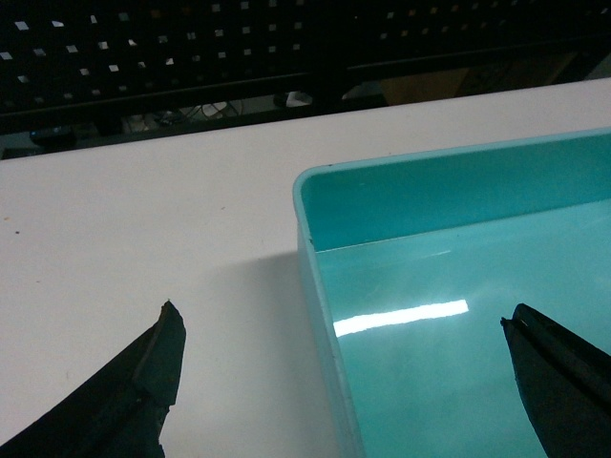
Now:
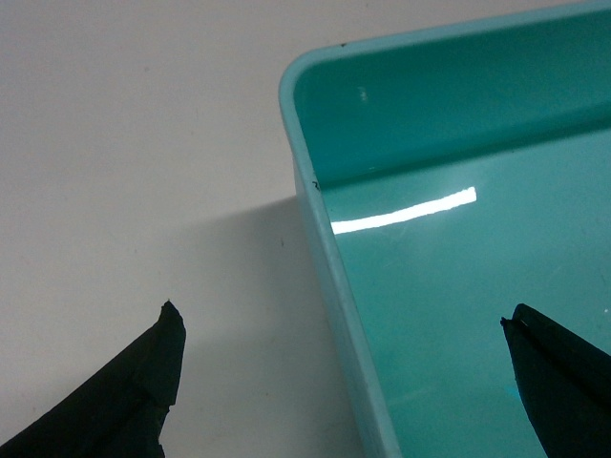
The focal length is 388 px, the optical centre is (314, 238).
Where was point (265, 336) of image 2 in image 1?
[311, 431]
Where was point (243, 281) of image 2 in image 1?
[292, 383]
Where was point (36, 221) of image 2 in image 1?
[127, 334]
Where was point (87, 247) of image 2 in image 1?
hidden
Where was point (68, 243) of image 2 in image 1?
hidden
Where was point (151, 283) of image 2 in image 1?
[218, 386]
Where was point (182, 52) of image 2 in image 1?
[239, 193]
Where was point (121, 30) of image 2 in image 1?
[193, 177]
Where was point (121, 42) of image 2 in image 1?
[193, 187]
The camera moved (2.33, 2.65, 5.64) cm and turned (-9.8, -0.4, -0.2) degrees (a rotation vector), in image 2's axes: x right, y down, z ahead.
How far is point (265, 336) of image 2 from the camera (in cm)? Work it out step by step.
Same point in image 1: (311, 431)
Lens distortion: small
Without the rotation = (311, 431) rotated by (9.8, 0.4, 0.2) degrees = (313, 354)
Disparity in x = 313 − 265 = 48 px
Pixels from centre = 313 − 314 = -1 px
Depth = (focal length × move right − pixels from centre × move ahead) / disparity = (388 × 2.33 − (-1) × 5.64) / 48 = (904.04 − (-5.64)) / 48 = 909.68 / 48 = 19.0 cm
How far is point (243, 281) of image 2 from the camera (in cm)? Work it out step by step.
Same point in image 1: (292, 383)
Lens distortion: small
Without the rotation = (292, 383) rotated by (9.8, 0.4, 0.2) degrees = (295, 311)
Disparity in x = 295 − 243 = 52 px
Pixels from centre = 295 − 314 = -19 px
Depth = (focal length × move right − pixels from centre × move ahead) / disparity = (388 × 2.33 − (-19) × 5.64) / 52 = (904.04 − (-107.16)) / 52 = 1011.2 / 52 = 19.4 cm
